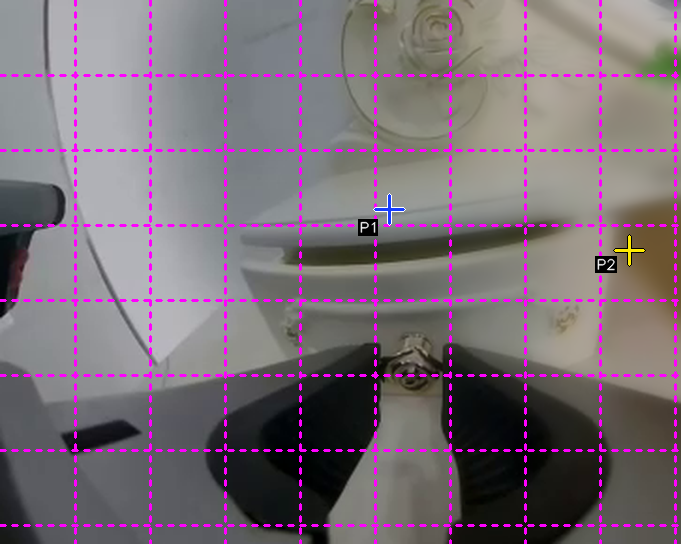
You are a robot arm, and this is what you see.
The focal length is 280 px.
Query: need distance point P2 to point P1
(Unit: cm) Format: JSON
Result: {"result_cm": 19.3}
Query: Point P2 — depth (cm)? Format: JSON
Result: {"result_cm": 14.2}
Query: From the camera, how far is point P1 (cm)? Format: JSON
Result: {"result_cm": 11.9}
